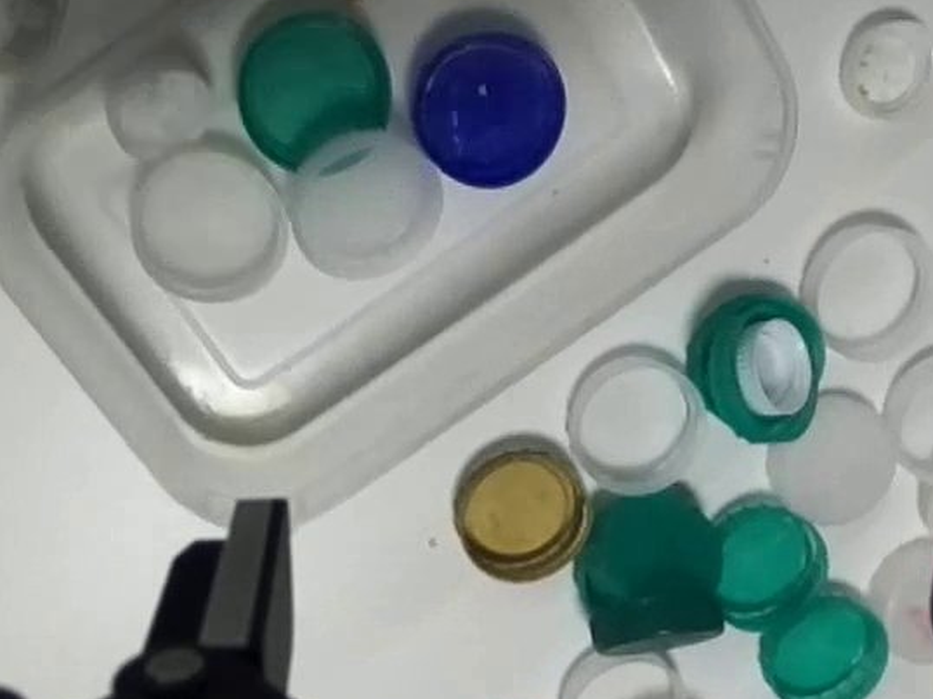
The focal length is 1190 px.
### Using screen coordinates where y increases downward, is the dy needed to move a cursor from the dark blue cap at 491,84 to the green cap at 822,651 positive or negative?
positive

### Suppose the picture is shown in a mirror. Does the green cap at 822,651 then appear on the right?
no

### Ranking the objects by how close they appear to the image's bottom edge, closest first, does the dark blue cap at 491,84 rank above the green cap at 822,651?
no

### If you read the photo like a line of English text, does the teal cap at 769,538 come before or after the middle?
after

